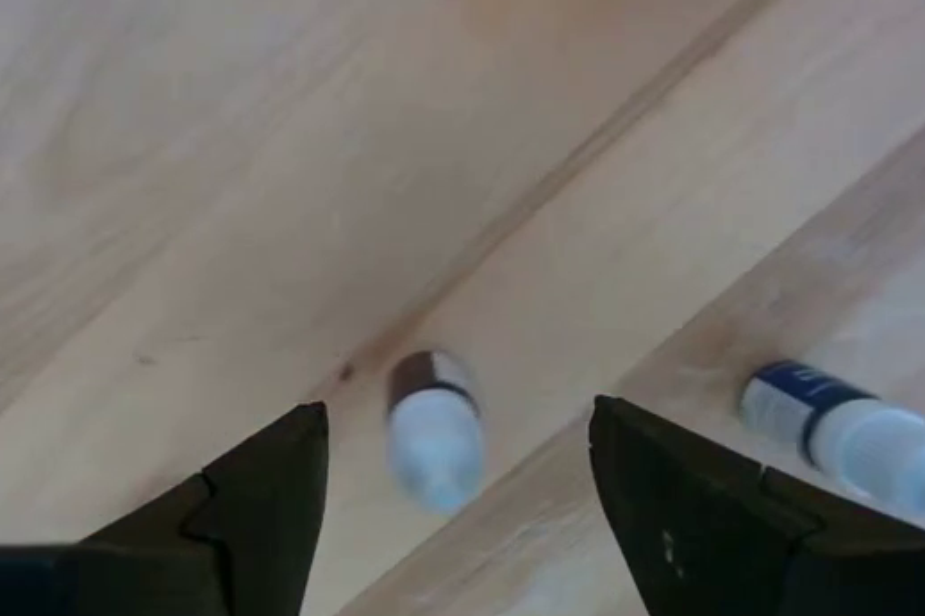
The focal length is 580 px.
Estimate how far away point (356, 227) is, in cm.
12.9
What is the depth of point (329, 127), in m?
0.125
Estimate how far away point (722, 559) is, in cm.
6.8
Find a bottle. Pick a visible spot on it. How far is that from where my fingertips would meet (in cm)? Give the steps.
Where the fingertips would meet: at (454, 414), depth ≈ 11.0 cm
Bottle: at (858, 438), depth ≈ 10.4 cm
Forward = object depth − fingertip depth = 10.4 − 11.0 = -0.6 cm
Right of the fingertips ≈ 7.3 cm
Down from the fingertips ≈ 0.4 cm
Total distance = √(forward² + right² + down²) = √((-0.6)² + 7.3² + 0.4²) = 7.3 cm
